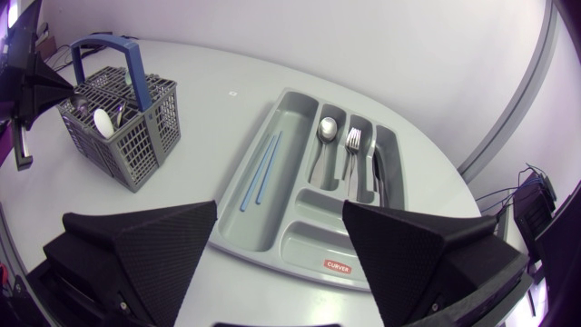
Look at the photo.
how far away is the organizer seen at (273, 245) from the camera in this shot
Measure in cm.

23.1 cm or so.

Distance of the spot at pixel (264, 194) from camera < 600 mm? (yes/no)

Yes.

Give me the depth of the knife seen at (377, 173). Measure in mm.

Maybe 397 mm.

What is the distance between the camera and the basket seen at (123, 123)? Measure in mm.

I'd estimate 206 mm.

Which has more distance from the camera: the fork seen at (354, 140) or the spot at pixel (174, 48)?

The spot at pixel (174, 48) is more distant.

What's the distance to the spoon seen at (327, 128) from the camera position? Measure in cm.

The camera is 43.4 cm from the spoon seen at (327, 128).

